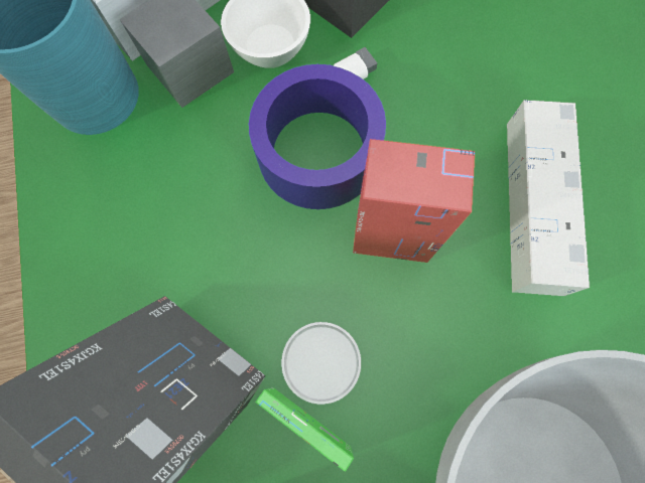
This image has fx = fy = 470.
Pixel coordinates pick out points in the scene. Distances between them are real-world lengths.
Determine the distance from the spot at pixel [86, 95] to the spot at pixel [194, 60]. Approx. 9 centimetres.
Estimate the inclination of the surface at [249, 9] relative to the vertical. Approx. 23°.
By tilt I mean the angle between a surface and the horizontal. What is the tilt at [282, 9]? Approx. 65°.
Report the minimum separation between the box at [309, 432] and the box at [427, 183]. Approx. 12 centimetres.
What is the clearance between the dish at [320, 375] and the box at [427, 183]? Approx. 6 centimetres.
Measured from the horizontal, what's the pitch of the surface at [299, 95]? Approx. 90°.
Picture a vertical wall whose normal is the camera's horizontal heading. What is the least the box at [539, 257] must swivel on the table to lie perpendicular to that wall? Approx. 8°.
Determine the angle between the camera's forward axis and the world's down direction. Approx. 16°.
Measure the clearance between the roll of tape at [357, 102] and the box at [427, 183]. Approx. 1 centimetre.
